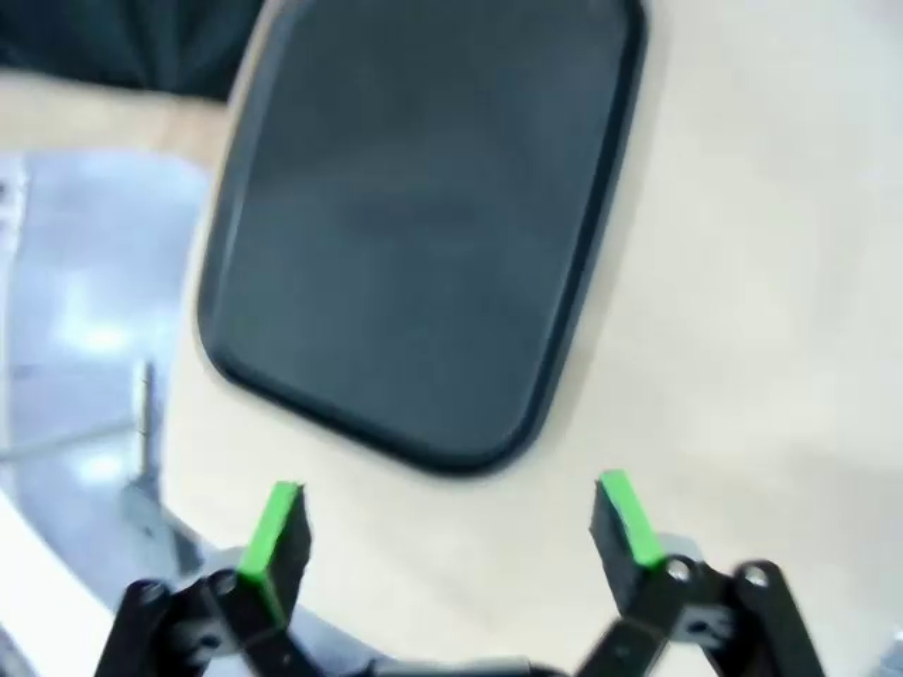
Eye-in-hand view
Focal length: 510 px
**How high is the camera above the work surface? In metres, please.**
0.279

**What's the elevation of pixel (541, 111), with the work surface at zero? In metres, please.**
0.000

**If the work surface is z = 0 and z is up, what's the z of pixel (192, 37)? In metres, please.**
0.017

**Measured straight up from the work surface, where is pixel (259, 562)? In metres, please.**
0.207

